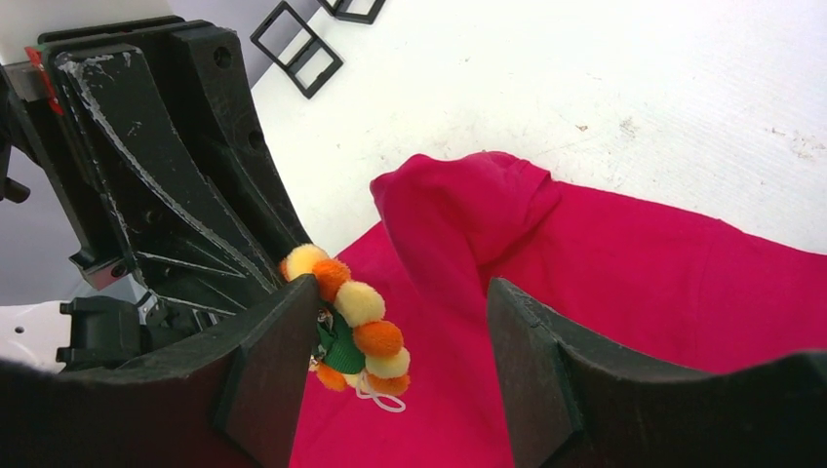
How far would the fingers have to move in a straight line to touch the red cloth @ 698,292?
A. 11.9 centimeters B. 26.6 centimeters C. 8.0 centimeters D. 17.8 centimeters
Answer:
B. 26.6 centimeters
